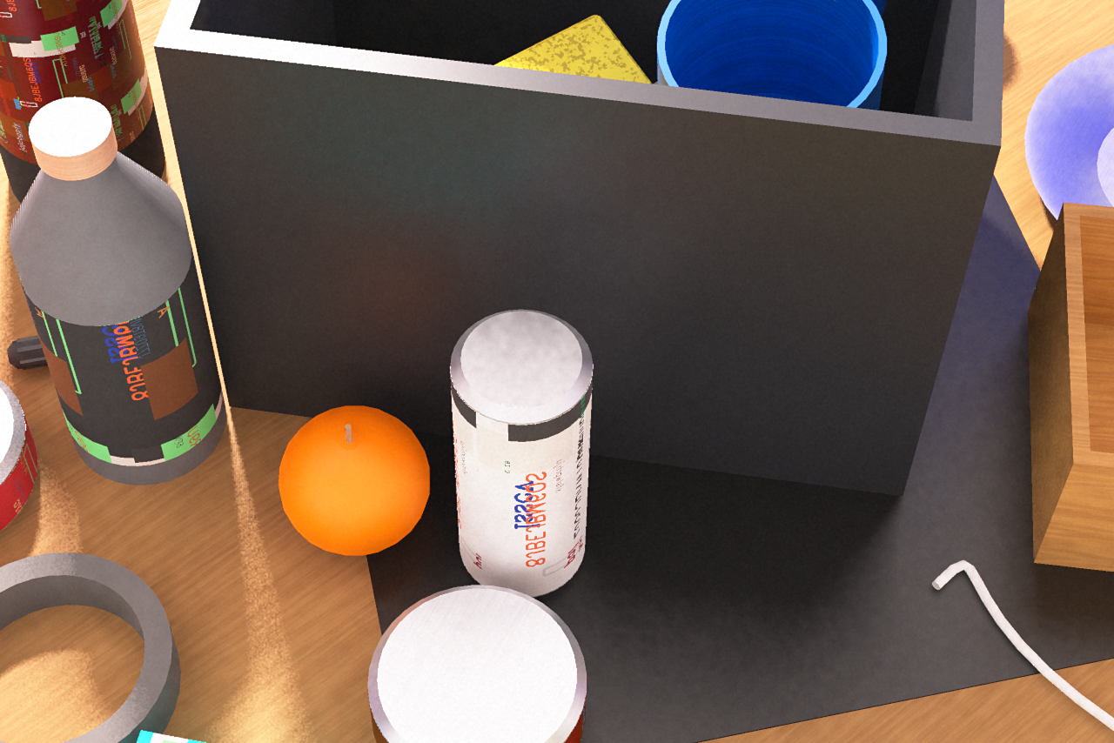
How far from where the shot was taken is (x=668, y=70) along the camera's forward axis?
745mm

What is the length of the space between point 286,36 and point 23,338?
0.182 m

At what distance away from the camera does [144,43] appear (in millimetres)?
1973

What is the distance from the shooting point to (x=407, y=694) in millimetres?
749

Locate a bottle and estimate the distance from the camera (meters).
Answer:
(116,302), 0.749 meters

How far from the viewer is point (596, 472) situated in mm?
853

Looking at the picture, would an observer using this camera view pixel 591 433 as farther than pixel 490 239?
Yes

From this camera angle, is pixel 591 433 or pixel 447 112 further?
pixel 591 433

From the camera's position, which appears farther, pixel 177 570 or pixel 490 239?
pixel 177 570

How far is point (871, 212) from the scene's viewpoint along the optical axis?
0.708 meters

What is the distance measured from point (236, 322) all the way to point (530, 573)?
16.3 cm

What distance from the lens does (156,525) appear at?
83.6cm

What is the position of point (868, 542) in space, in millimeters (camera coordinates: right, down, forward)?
(133, 73, 834)

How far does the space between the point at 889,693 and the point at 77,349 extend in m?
0.353

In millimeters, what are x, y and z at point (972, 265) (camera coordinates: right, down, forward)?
(197, -50, 927)

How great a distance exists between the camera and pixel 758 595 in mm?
817

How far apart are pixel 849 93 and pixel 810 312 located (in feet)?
0.355

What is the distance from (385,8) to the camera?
0.925 metres
